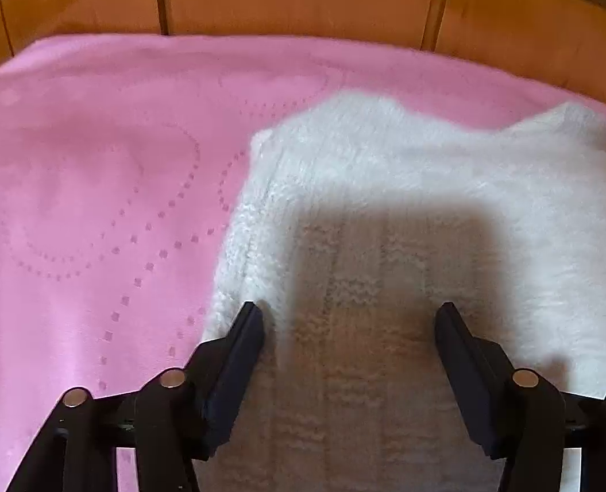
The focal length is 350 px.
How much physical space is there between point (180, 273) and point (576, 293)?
176 mm

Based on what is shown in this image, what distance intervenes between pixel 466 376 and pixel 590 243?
0.10 m

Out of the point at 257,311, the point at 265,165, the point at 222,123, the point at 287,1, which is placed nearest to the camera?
the point at 257,311

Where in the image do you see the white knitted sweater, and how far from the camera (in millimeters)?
(465, 241), 139 millimeters

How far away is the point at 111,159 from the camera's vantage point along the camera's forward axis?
21.4 centimetres

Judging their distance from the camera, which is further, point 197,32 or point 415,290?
point 197,32

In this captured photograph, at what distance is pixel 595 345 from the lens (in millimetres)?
100

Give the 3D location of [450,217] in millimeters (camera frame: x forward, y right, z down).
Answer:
(147, 65, -12)

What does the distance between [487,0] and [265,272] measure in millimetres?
466

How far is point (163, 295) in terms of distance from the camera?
15.2 centimetres

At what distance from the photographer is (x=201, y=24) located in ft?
1.32

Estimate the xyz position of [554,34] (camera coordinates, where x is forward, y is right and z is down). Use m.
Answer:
(0.346, 0.354, -0.305)

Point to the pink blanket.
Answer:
(34, 213)

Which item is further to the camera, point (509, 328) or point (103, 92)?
point (103, 92)

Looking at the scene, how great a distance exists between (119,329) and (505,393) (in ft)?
0.48

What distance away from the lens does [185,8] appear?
1.252 feet

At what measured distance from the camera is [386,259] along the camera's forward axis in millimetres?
136

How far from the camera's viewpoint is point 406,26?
1.277 feet

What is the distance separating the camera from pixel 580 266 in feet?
0.39
